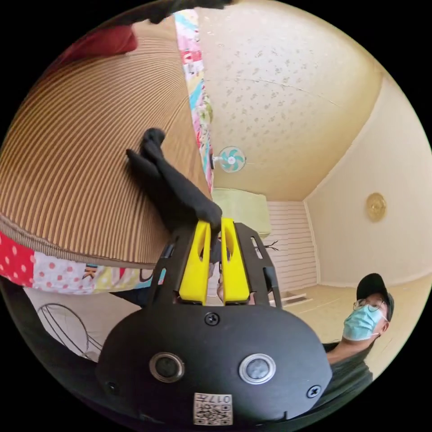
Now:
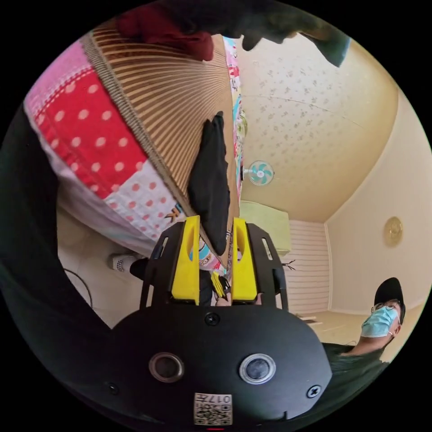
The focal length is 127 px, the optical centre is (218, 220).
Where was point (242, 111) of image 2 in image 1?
[206, 96]
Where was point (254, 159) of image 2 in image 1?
[224, 145]
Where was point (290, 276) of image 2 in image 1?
[274, 257]
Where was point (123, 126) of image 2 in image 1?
moved
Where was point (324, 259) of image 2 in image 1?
[306, 236]
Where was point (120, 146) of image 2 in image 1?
moved
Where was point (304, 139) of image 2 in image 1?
[275, 119]
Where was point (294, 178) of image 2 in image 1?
[267, 161]
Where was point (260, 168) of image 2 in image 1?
[231, 155]
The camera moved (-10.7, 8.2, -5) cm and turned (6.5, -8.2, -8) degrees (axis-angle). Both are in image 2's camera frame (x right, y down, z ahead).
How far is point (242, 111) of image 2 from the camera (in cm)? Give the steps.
Match in image 1: (206, 96)
Lens distortion: too large to triangulate
Depth ≈ 112.7 cm
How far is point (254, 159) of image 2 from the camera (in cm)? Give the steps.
Match in image 1: (224, 145)
Lens distortion: too large to triangulate
Depth ≈ 180.0 cm
